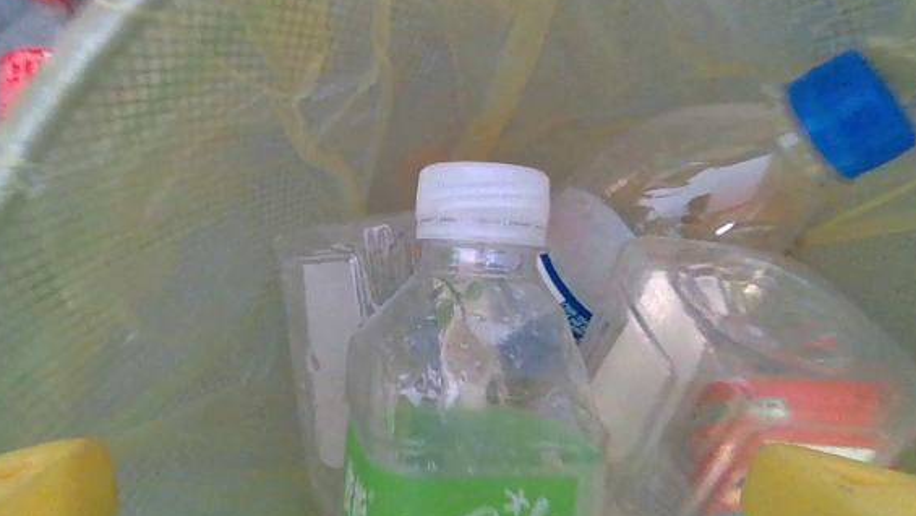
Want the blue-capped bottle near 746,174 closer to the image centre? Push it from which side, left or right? right
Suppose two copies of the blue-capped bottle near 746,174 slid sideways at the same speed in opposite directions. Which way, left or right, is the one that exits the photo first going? right
